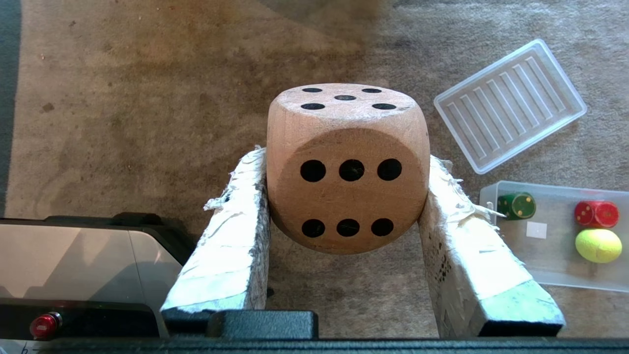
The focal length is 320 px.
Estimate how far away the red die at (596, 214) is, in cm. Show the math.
Actual size: about 5.1 cm
Edges: (596, 227), (597, 201)
Size in pixels = sqrt((597 - 596)^2 + (227 - 201)^2) = 26 px
Depth = focal length * actual size / size in pixels = 320 * 5.1 / 26 = 62.8 cm
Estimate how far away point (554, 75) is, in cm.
66.7
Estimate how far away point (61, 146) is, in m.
0.666
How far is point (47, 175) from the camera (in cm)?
66.2
